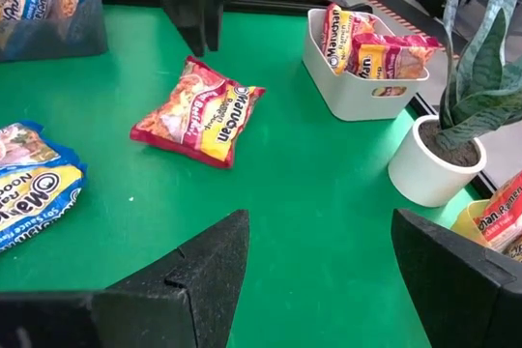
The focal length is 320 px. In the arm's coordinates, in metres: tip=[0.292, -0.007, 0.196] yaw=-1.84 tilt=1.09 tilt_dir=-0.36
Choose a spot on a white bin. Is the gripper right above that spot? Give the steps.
White bin: pixel (363, 92)
Going straight down, the gripper lands: below the picture
Error right in the picture ≈ 0.101 m
Error up in the picture ≈ 0.307 m
Picture right, in the arm's axes = (cos(yaw), sin(yaw)) = (cos(-1.84), sin(-1.84)) = (-0.266, -0.964)
Picture up, in the arm's axes = (-sin(yaw), cos(yaw)) = (0.964, -0.266)
Move = error right × picture right + error up × picture up = 0.101 × (-0.266, -0.964) + 0.307 × (0.964, -0.266) = (0.269, -0.179) m
Goal = tip + move = (0.292, -0.007) + (0.269, -0.179) = (0.561, -0.186) m
Distance to move = √(0.269² + (-0.179)²) = 0.323 m
Lined up (within 0.02 m)? 0.323 ≥ 0.02, so no
